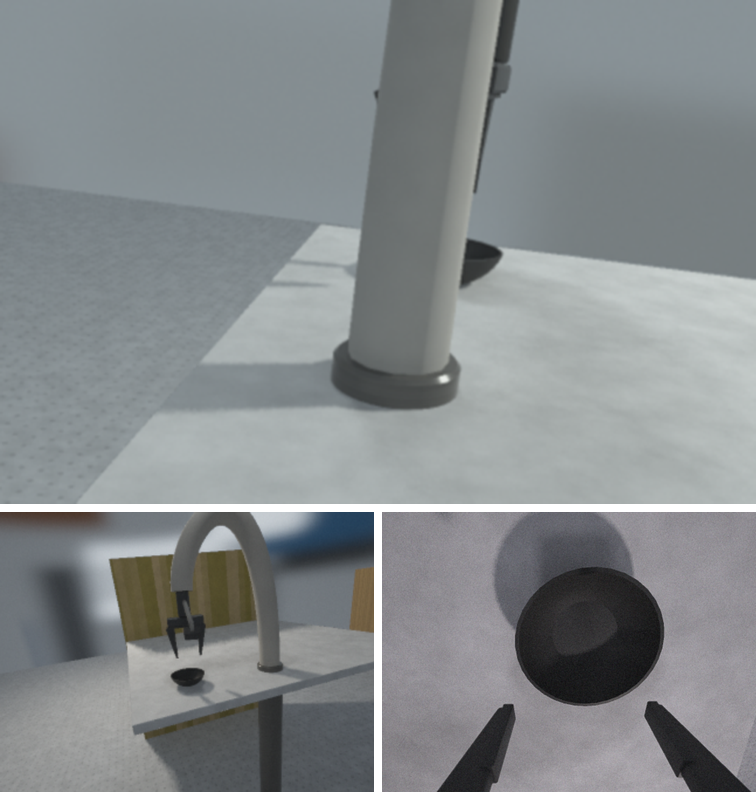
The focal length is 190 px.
**Question:** If I'm looking through this camera, how far away is the bowl at pixel <589, 636>?
1: 7.1 inches 2: 12.3 inches 3: 36.5 inches 4: 21.2 inches
**Answer:** 1

**Question:** In the actual world, the bowl at pixel <589, 636> is how far from the spot at <708, 604>?
1: 2.0 inches 2: 1.3 inches 3: 4.6 inches 4: 3.0 inches
**Answer:** 3

**Question:** is the spot at <558, 670> further away than 3.3 inches from cam
1: Yes 2: No
**Answer:** 1

